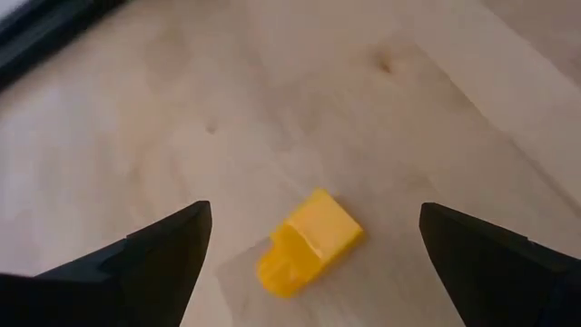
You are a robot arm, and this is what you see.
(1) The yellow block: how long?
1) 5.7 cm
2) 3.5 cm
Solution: 1) 5.7 cm
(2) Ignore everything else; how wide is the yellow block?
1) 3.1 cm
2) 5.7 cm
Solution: 1) 3.1 cm
